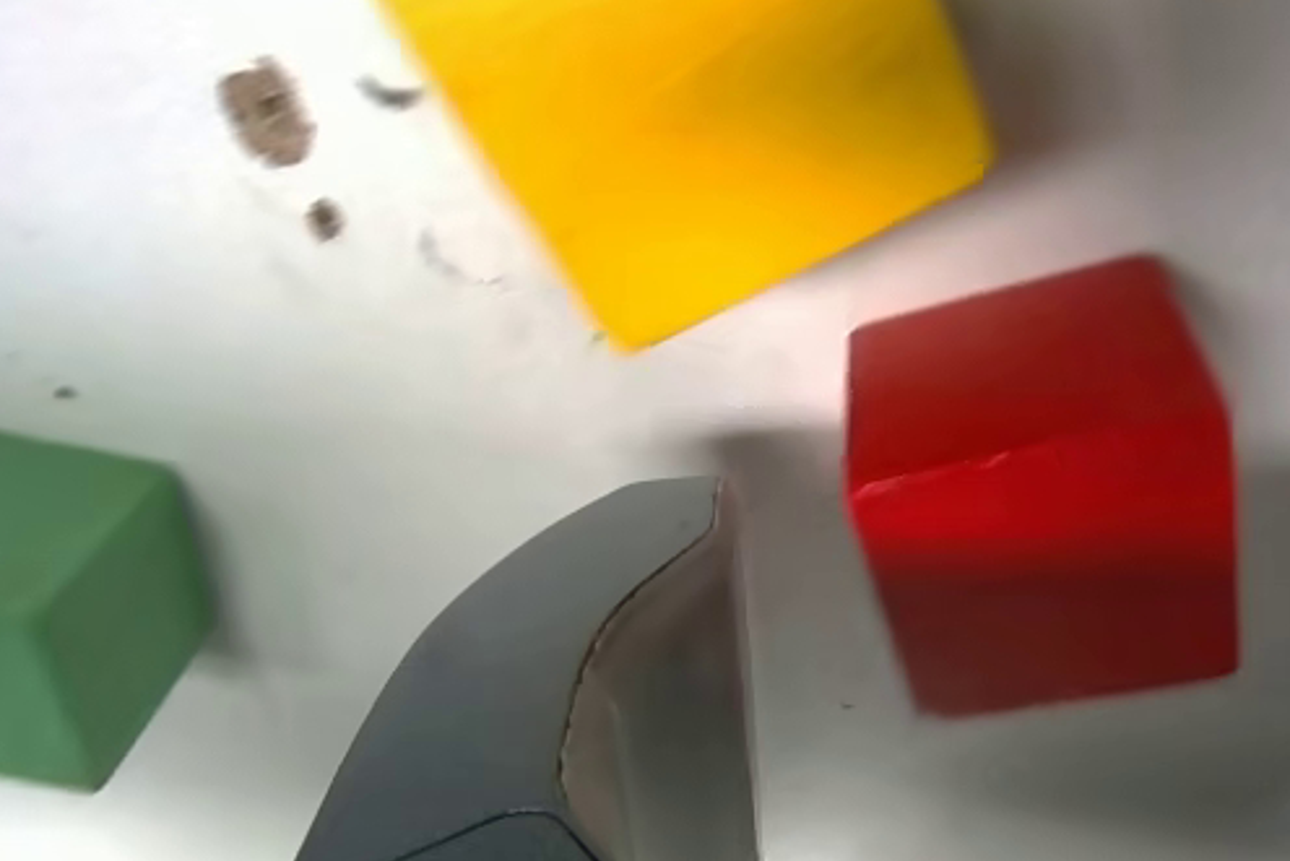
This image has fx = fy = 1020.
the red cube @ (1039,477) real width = 40 mm
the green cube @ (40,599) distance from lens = 147 mm
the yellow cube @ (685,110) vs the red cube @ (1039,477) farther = the red cube
